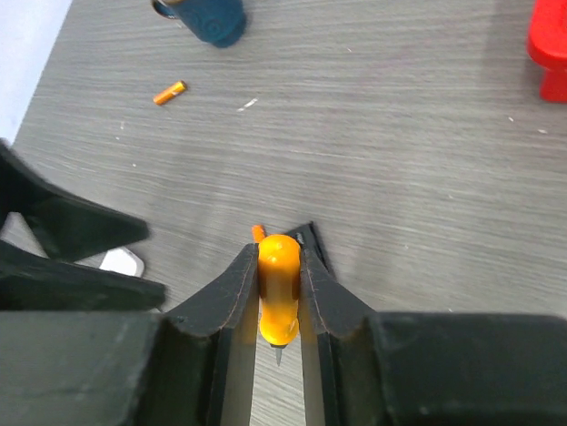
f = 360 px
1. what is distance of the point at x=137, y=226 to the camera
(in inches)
11.2 in
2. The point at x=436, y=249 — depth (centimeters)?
25.6 cm
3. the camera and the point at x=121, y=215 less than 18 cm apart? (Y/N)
N
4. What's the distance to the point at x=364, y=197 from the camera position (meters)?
0.289 m
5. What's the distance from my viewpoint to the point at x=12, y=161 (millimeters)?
234 mm
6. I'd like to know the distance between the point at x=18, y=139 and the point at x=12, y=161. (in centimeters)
40.6 cm
